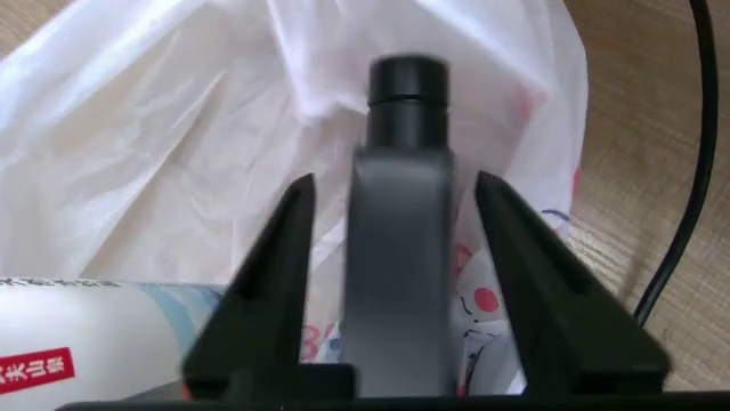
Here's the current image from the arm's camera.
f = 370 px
The surface at (21, 143) lies at roughly 18.6 cm from the camera.
Relative to the camera, the surface at (687, 191) sits at a depth of 17.9 cm.
The picture puts the surface at (676, 145) at a depth of 18.5 cm.
The surface at (153, 59) sits 20.6 cm from the camera.
